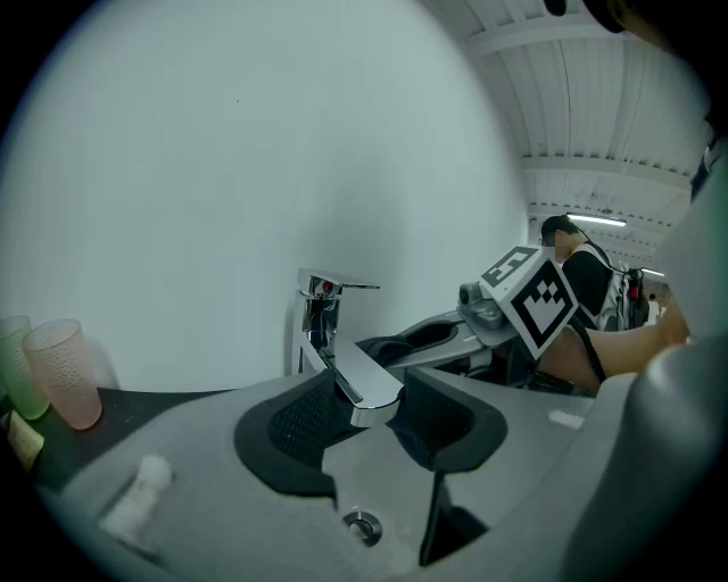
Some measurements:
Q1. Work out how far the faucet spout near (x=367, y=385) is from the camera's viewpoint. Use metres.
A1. I'd say 0.101 m.

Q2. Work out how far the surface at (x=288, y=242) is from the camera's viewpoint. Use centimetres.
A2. The camera is 20.8 cm from the surface at (x=288, y=242).

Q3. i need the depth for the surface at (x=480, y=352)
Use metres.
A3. 0.118 m.

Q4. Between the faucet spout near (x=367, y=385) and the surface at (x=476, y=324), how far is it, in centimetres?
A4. I'd say 10.9 cm.

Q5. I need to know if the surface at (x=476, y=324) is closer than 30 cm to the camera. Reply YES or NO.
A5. YES

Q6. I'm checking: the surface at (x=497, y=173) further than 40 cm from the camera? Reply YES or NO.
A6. YES

